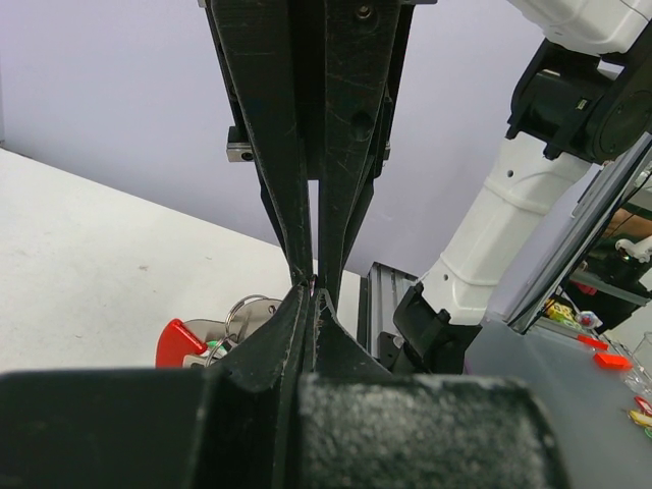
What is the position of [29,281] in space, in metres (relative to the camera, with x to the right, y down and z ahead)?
(-0.348, 0.038, 0.467)

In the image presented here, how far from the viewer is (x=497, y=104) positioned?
2.055 ft

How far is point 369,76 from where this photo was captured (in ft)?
0.425

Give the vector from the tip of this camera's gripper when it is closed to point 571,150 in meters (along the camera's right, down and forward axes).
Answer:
(0.209, -0.099, 0.178)

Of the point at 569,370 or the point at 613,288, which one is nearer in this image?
the point at 569,370

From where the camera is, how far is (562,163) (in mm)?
339

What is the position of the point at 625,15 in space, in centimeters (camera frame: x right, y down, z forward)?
(20.5, -15.9, 27.1)

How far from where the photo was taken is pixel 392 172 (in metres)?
0.695

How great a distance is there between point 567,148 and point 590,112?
0.099 ft

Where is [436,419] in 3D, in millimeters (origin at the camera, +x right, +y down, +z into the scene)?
(9, 13, 31)

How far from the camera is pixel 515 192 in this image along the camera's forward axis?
0.363 meters

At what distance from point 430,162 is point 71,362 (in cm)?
58.0

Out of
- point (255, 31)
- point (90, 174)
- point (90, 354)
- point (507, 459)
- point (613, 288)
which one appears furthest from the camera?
point (613, 288)

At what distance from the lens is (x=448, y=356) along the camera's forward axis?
0.434m

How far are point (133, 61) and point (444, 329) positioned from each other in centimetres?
63.7

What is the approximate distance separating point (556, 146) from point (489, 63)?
13.21 inches

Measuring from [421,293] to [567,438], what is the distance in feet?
1.093

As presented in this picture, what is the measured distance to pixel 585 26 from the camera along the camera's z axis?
274 mm

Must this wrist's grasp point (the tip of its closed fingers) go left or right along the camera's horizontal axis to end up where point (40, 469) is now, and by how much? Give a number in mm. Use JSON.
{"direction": "left", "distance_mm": 16}

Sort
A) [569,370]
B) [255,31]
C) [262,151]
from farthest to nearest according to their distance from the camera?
[569,370]
[262,151]
[255,31]

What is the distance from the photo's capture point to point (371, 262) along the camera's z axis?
781 millimetres

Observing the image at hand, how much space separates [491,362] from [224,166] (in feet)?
1.851

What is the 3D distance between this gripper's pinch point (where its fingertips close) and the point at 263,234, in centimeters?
63.7

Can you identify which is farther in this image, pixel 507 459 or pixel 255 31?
pixel 255 31

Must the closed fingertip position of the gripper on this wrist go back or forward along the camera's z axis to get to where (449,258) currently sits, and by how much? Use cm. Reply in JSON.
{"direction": "forward", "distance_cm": 26.9}

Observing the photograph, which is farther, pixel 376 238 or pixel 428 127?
pixel 376 238

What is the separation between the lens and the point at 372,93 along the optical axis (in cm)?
13.3
